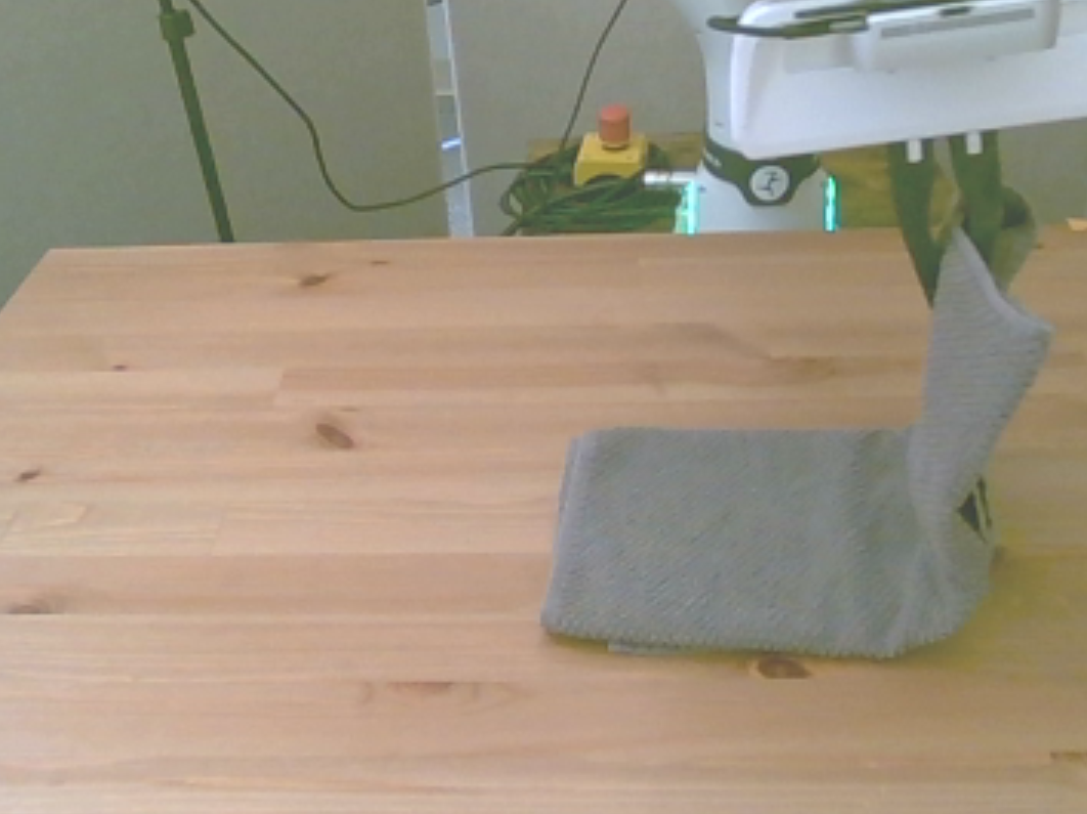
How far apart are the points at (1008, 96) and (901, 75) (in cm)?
5.0
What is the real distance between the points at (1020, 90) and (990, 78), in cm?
1.5
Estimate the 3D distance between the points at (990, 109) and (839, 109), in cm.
6.9
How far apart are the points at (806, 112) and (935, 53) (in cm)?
6.4
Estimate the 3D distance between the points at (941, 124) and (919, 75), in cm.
2.6
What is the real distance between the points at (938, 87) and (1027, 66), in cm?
4.0
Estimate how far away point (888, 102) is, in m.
0.56
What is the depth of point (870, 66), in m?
0.56
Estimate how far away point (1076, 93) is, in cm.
55.3
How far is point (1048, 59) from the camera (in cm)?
55.0
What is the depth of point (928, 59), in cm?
55.6
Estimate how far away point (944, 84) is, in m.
0.56
